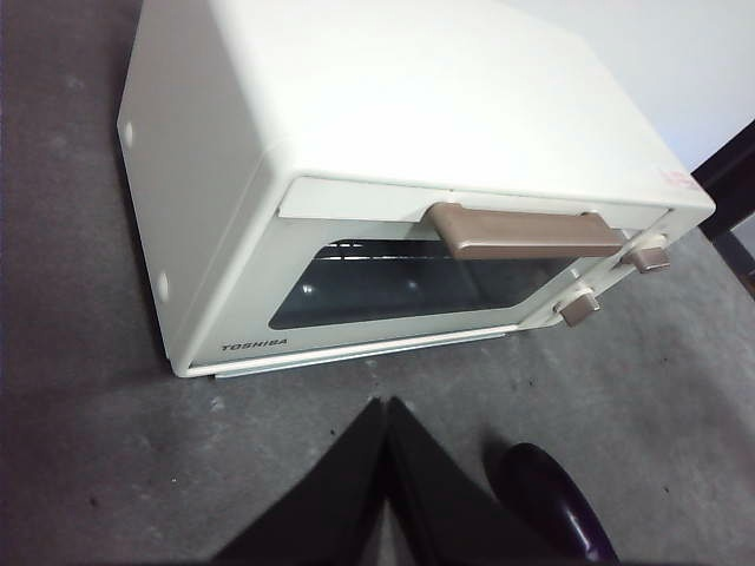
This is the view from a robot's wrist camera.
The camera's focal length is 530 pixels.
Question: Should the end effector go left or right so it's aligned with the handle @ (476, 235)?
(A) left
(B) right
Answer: B

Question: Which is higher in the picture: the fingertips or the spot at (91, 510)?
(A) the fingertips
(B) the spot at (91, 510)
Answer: A

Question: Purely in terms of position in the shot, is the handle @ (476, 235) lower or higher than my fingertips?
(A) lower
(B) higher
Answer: B

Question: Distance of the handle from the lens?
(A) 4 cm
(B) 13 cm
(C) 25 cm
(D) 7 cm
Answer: C

